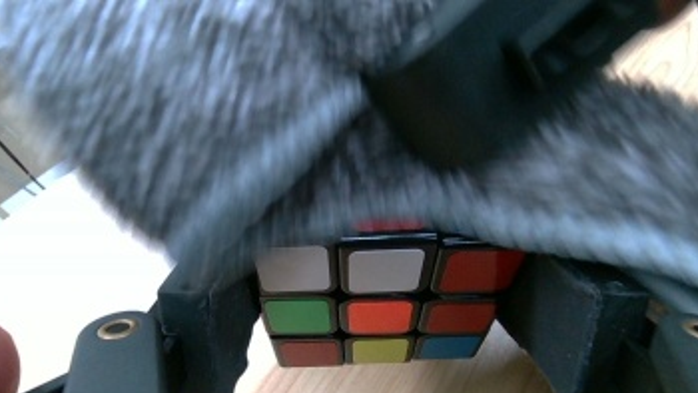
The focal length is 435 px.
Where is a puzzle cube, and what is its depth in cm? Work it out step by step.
Pixel: (382, 304)
Endpoints: (262, 301), (509, 284)
Apparent span = √((509 - 262)² + (301 - 284)²) = 248 px
Real span ≈ 6.5 cm
Distance from the camera = focal length · real span / apparent span = 435 · 6.5 / 248 = 11.4 cm
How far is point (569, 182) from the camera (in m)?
0.068
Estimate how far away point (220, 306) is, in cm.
9.1
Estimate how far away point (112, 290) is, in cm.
28.6
